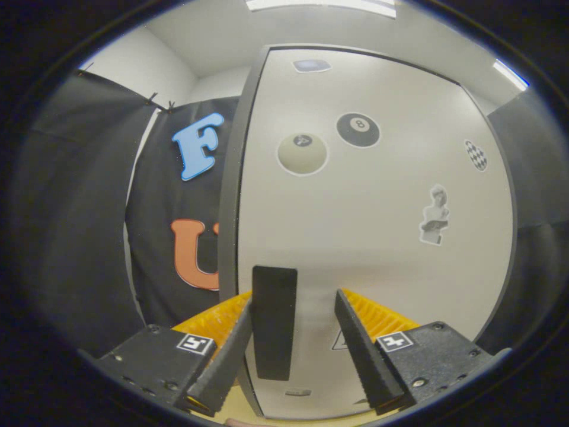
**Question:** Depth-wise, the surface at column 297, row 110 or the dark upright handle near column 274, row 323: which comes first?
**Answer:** the dark upright handle near column 274, row 323

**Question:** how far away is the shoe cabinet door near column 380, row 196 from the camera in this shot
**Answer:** around 0.144m

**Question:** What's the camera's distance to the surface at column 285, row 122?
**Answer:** around 0.159m

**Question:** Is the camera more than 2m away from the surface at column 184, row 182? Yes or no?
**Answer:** no

